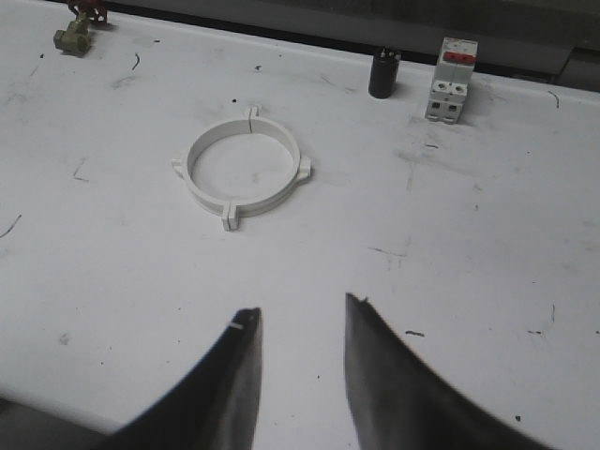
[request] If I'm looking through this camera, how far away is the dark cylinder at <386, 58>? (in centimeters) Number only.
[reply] 50.9
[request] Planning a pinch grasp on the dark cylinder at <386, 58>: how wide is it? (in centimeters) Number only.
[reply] 2.7
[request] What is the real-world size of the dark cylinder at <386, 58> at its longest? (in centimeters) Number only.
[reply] 5.5
